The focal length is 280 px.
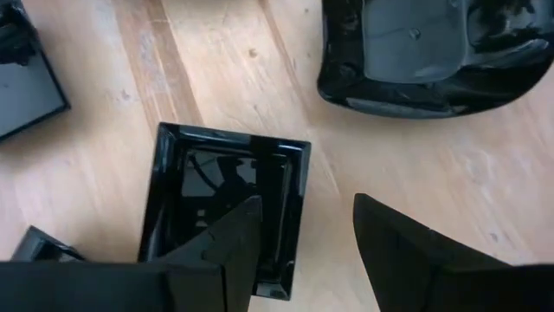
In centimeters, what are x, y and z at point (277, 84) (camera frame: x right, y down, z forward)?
(0.0, -3.3, 12.7)

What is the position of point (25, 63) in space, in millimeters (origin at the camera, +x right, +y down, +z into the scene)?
(-114, -42, 125)

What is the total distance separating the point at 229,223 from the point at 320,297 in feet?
0.222

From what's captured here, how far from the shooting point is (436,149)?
12.2 cm

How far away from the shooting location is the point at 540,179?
118 millimetres

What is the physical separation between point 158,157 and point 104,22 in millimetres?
78

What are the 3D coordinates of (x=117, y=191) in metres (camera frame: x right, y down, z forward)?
(-0.074, 0.016, 0.128)

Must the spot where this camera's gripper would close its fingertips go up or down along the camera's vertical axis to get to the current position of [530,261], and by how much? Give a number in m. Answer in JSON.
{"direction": "down", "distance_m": 0.025}

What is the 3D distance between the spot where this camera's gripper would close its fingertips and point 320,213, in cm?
1.7

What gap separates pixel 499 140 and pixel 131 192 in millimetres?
165

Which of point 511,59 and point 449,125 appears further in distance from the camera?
point 449,125

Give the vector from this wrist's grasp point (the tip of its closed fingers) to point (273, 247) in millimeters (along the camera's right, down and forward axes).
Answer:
(-12, 18, 5)

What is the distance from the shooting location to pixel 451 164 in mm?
121

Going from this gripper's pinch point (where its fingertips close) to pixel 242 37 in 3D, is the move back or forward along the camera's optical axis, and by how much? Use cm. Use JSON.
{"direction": "forward", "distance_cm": 2.0}

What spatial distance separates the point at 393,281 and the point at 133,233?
110 mm

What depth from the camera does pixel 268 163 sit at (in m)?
0.119

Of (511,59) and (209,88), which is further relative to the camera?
(209,88)

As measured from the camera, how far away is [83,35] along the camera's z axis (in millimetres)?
134

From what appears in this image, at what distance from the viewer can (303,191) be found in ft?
0.351

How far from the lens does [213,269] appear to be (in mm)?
56

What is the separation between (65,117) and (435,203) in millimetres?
173

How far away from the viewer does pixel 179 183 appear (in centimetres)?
11.9

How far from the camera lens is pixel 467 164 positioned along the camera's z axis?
12.0 cm

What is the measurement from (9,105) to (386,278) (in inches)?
6.60
